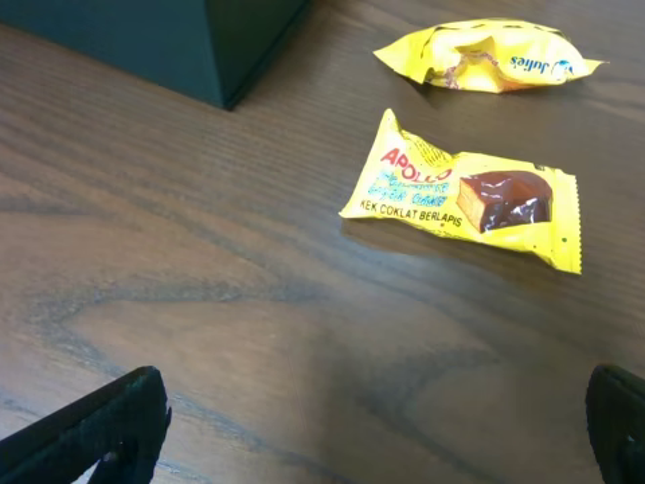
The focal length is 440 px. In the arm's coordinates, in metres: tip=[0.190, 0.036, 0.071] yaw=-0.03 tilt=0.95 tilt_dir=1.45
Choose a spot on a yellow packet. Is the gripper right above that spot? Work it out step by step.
Yellow packet: pixel (491, 200)
Where the gripper would land: (340, 436)
Offset right in the picture: about 0.060 m
Offset up in the picture: about 0.095 m
Picture right, in the arm's axes = (cos(yaw), sin(yaw)) = (cos(-0.03), sin(-0.03)) = (1.000, -0.030)
Picture up, in the arm's axes = (-sin(yaw), cos(yaw)) = (0.030, 1.000)
Move = offset right * picture right + offset up * picture up = 0.060 * (1.000, -0.030) + 0.095 * (0.030, 1.000) = (0.063, 0.093) m
Goal = tip + move = (0.190, 0.036) + (0.063, 0.093) = (0.253, 0.129) m
Distance to move = sqrt(0.063^2 + 0.093^2) = 0.112 m
Lined up (within 0.02 m)? 0.112 >= 0.02, so no
